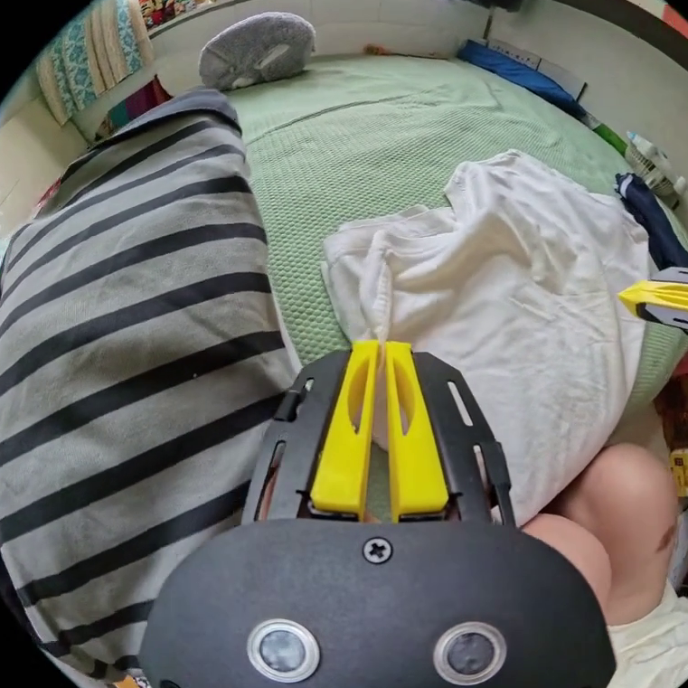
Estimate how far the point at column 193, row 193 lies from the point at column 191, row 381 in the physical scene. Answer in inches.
4.0in.
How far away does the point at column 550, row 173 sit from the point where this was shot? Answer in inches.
10.3in.
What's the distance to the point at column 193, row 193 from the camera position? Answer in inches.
4.6in.
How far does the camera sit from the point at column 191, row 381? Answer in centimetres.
10.5cm.
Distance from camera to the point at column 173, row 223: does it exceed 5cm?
Yep.
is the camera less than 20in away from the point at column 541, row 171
Yep.
